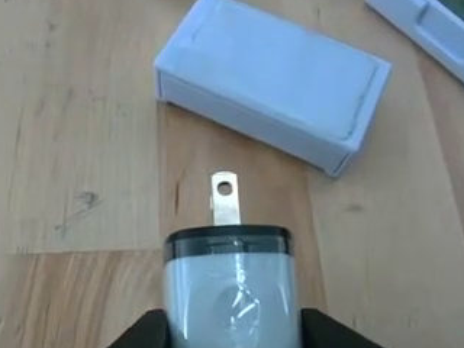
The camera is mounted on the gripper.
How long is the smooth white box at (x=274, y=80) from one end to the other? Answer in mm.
62 mm
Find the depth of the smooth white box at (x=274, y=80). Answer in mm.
132 mm
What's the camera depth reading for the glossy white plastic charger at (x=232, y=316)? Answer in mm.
92 mm
